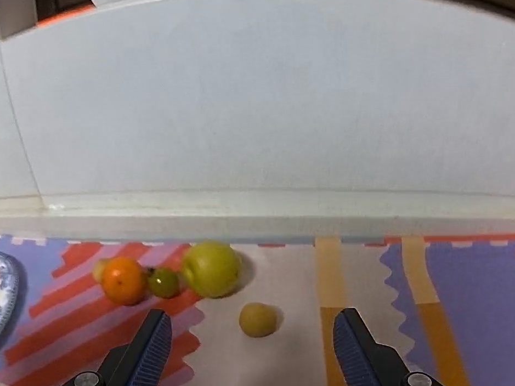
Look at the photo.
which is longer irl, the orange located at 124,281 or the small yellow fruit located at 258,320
The orange

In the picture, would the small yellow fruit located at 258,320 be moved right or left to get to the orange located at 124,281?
Left

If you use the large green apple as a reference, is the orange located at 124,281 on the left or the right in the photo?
Left

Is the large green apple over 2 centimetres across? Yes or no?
Yes

